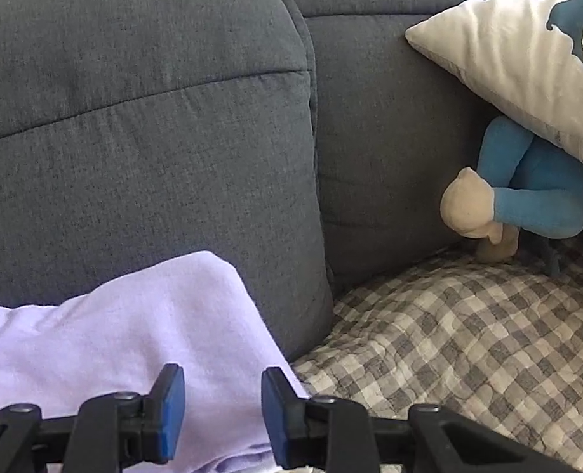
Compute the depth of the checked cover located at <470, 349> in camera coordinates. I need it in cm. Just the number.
37.7
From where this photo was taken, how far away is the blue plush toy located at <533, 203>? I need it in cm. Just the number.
40.3
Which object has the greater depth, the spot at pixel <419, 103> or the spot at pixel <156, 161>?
spot at pixel <419, 103>
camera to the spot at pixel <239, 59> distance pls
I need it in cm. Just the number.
38.6
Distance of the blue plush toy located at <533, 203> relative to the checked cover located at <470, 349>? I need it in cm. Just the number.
14.9
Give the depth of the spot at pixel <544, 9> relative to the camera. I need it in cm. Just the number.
41.2
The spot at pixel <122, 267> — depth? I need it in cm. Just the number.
33.3
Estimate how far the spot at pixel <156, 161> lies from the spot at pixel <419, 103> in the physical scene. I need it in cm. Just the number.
28.6
